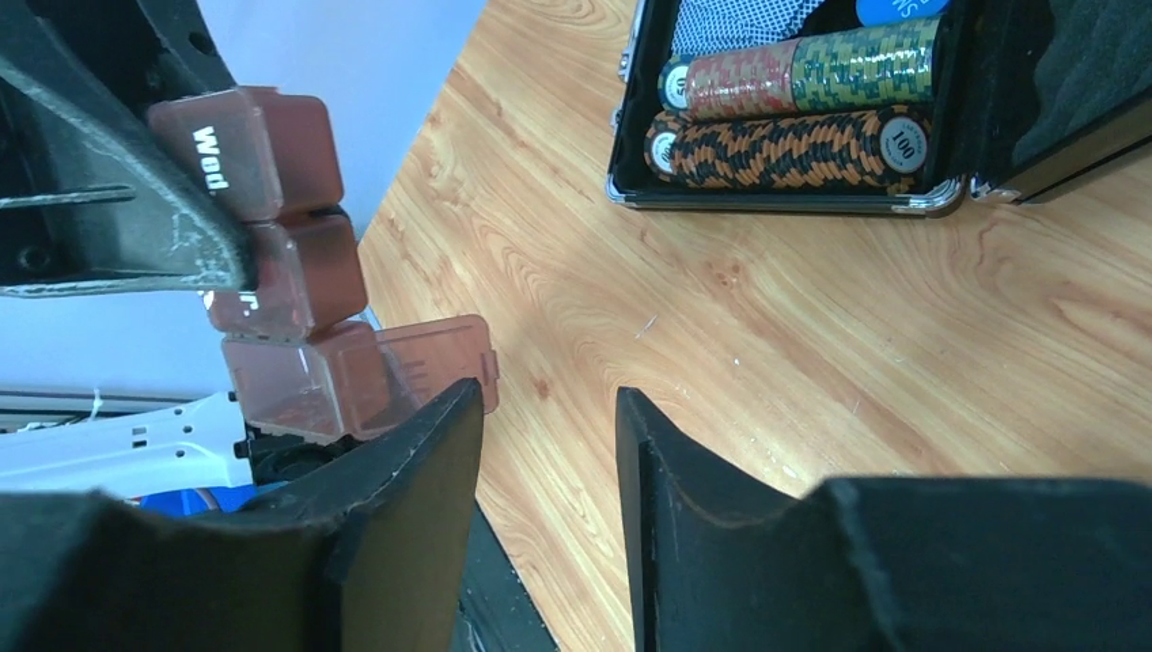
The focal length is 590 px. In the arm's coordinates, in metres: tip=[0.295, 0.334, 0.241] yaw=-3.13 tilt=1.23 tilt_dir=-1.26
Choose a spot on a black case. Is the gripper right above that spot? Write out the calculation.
Black case: at (1086, 98)
Going straight down, the gripper lands at: (825, 433)
Gap right in the picture ≈ 0.126 m
Gap up in the picture ≈ 0.110 m
Picture right, in the arm's axes = (cos(yaw), sin(yaw)) = (cos(-3.13), sin(-3.13)) = (-1.000, -0.012)
Picture up, in the arm's axes = (-sin(yaw), cos(yaw)) = (0.012, -1.000)
Move = gap right * picture right + gap up * picture up = 0.126 * (-1.000, -0.012) + 0.110 * (0.012, -1.000) = (-0.125, -0.112) m
Goal = tip + move = (0.295, 0.334) + (-0.125, -0.112) = (0.170, 0.222) m
Distance to move = sqrt((-0.125)^2 + (-0.112)^2) = 0.168 m
Lined up (within 0.02 m)? 0.168 >= 0.02, so no
